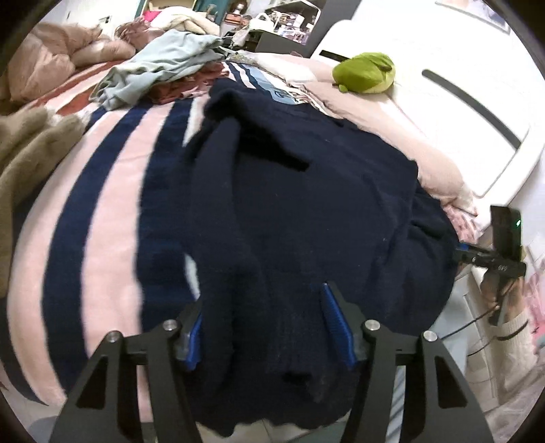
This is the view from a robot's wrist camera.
Input: Which is nearer to the camera, would you say: the green plush near (366, 72) or the point at (244, 170)?
Output: The point at (244, 170)
Input: How far is the point at (183, 208) from the dark navy sweater near (307, 204)?
Output: 10.5 cm
Input: Work out how far the dark navy sweater near (307, 204) is from the camera's viewpoint.
Output: 18.5 cm
Input: Can you tell how far the point at (374, 294) is from the camera?
Output: 14.9 cm
Input: closest to cam between the point at (413, 115) and the point at (202, 265)?
Output: The point at (202, 265)
Input: Depth estimate for the point at (207, 317), please.
Output: 9.1 cm
